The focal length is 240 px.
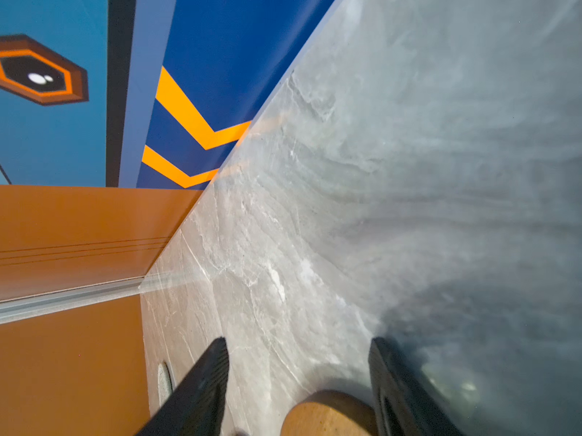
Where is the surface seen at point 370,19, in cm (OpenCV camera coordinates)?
(3.2, -7.3, 9.2)

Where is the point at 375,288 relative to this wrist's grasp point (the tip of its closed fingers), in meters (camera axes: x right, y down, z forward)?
(0.030, -0.022, 0.001)

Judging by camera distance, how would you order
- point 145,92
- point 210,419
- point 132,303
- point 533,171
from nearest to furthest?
point 533,171
point 210,419
point 145,92
point 132,303

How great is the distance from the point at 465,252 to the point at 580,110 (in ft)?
0.131

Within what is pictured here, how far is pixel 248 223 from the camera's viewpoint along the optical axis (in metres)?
0.181

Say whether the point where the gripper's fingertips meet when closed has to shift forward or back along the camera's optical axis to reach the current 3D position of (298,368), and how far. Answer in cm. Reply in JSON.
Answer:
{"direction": "forward", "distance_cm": 4.4}

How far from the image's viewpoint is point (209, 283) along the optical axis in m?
0.253

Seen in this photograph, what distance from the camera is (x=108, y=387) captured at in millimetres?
673

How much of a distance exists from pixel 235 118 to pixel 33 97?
0.396 ft

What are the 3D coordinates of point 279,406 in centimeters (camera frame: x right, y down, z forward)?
(-0.7, 11.1, 15.8)

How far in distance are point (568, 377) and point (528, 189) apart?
0.140 feet

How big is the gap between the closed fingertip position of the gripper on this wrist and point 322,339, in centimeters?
3.2

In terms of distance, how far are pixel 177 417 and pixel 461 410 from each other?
3.23 inches

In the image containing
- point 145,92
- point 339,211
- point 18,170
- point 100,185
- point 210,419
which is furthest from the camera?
point 100,185

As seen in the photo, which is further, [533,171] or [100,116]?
[100,116]

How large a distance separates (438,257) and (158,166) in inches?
10.01

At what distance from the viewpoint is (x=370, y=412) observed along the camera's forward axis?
3.90 inches

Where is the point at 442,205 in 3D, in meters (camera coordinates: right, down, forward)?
(0.048, -0.004, 0.075)

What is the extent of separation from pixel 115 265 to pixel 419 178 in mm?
674

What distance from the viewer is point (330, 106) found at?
112 mm

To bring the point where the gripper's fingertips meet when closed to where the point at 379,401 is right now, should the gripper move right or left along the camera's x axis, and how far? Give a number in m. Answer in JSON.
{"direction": "right", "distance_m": 0.027}

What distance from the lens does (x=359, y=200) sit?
10.1cm

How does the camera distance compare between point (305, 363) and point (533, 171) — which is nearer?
point (533, 171)

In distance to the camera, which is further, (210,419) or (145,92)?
(145,92)

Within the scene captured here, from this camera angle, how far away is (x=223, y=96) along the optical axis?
18.2 cm

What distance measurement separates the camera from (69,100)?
0.159 m

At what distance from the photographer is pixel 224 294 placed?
22.1 cm
